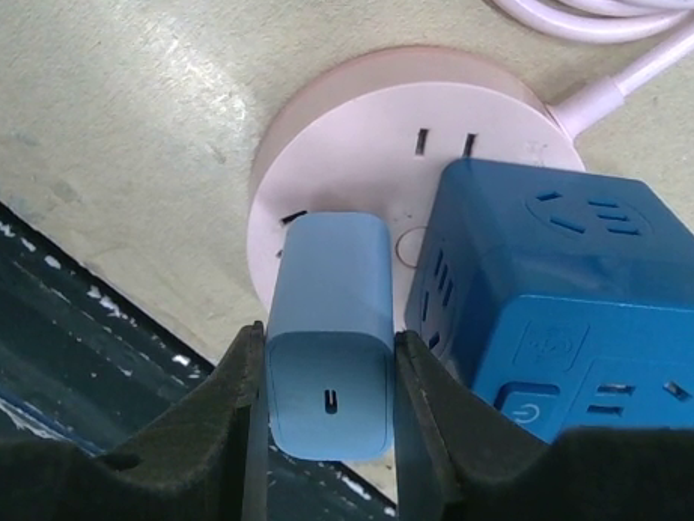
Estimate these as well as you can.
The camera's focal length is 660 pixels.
Input: If a hand at the photo's centre retreats from the blue cube near (583, 291), does it go left or right?
Output: left
Input: In this photo, which edge of the pink round socket faces toward the blue cube near (583, 291): left or right?
Output: right
